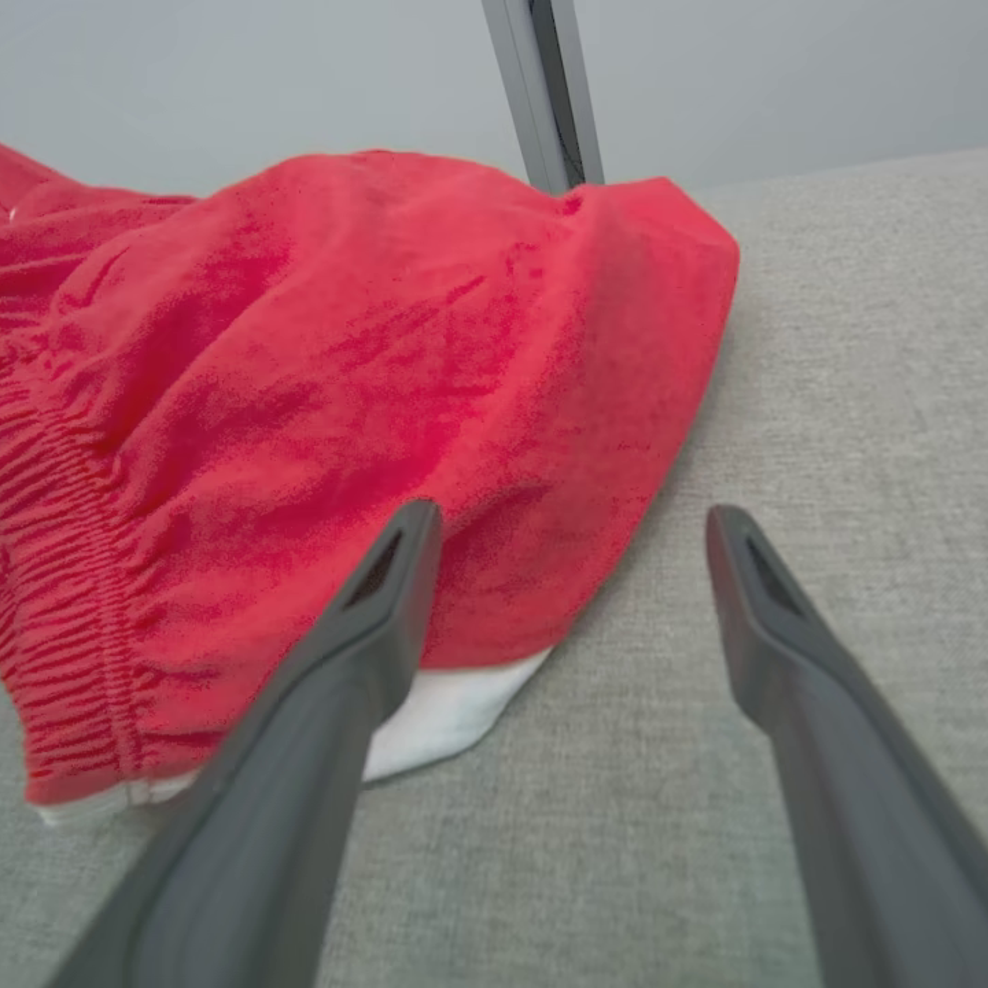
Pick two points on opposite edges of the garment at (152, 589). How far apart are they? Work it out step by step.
True size: about 14.1 cm
Endpoints: (114, 809), (221, 191)
Size in pixels = sqrt((221 - 114)^2 + (809 - 191)^2) = 627 px
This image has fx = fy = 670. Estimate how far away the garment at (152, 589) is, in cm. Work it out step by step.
Distance = focal length * true size / size in pixels = 670 * 14.1 / 627 = 15.1 cm
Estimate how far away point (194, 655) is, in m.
0.13
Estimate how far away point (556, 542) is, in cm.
14.8
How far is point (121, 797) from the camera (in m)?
0.12
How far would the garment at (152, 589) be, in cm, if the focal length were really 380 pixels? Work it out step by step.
Distance = focal length * true size / size in pixels = 380 * 14.1 / 627 = 8.5 cm
